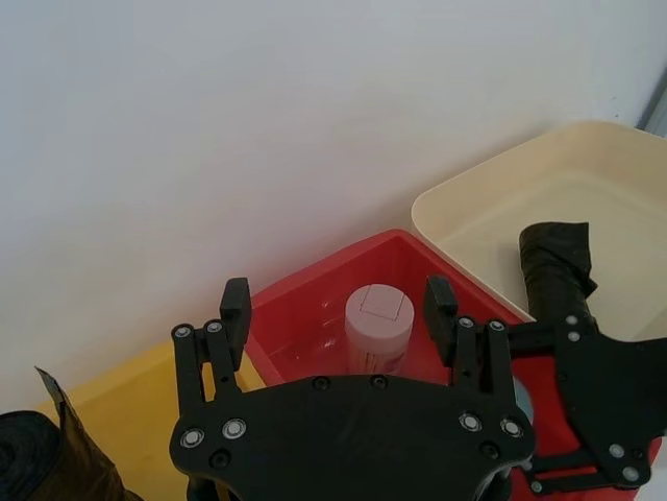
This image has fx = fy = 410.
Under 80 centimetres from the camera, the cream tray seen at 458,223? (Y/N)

Y.

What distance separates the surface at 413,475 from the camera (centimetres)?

About 8.6 centimetres.

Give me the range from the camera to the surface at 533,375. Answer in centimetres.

About 30.0 centimetres.

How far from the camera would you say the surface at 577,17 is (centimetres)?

About 45.4 centimetres.

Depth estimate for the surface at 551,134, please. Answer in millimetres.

About 501 millimetres.

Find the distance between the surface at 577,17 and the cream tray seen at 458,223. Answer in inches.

About 10.4 inches.

